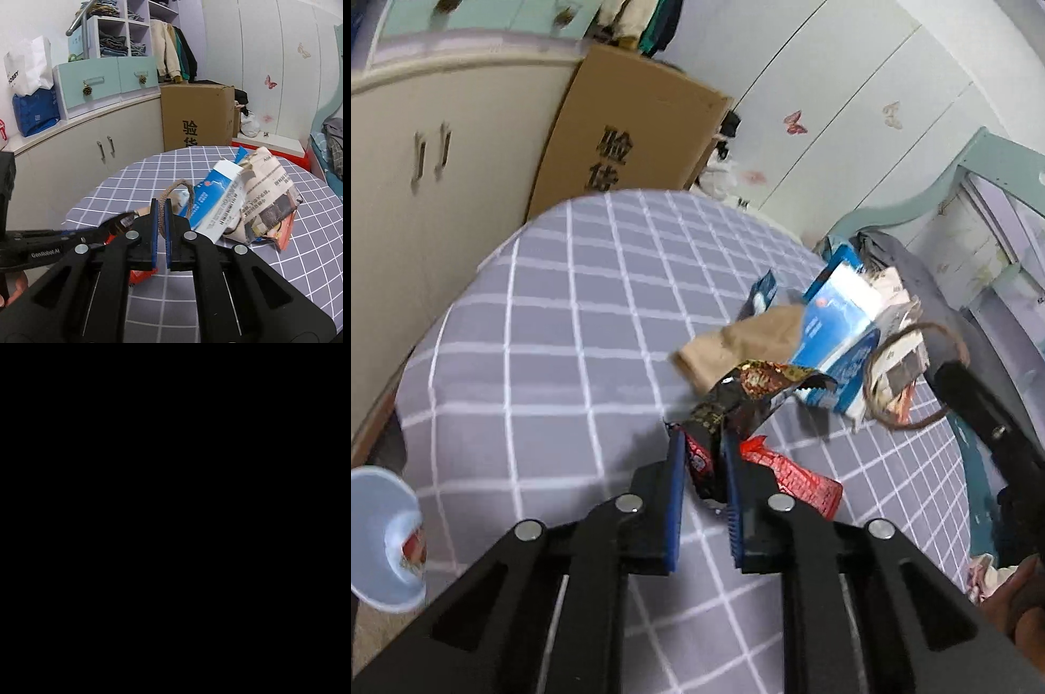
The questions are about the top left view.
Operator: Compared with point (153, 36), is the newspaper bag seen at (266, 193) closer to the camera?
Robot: yes
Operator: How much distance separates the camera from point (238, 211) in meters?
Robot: 0.196 metres.
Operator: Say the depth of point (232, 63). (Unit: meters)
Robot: It's about 1.204 metres away.
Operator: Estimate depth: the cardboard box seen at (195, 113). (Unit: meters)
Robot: Around 0.975 metres.
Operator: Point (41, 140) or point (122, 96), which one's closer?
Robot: The nearer one is point (41, 140).
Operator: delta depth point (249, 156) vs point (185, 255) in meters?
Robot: Roughly 0.162 metres farther from the camera.
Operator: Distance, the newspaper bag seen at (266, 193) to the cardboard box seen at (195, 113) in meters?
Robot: They're about 0.870 metres apart.
